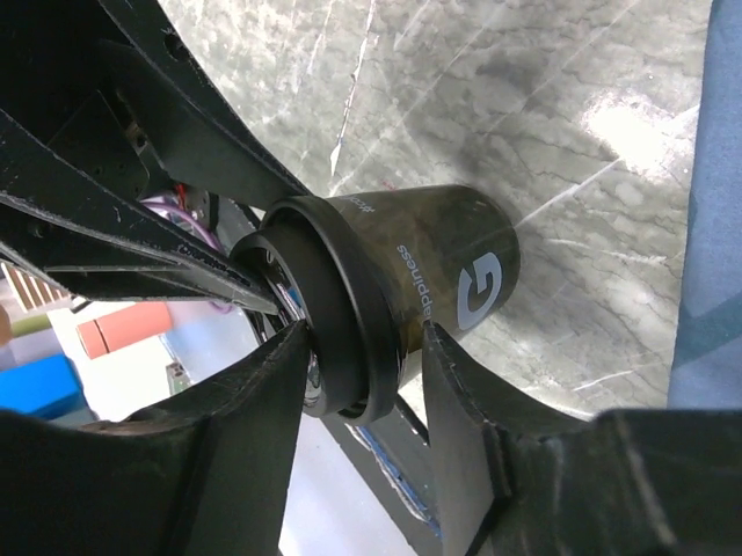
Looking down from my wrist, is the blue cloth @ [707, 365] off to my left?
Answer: No
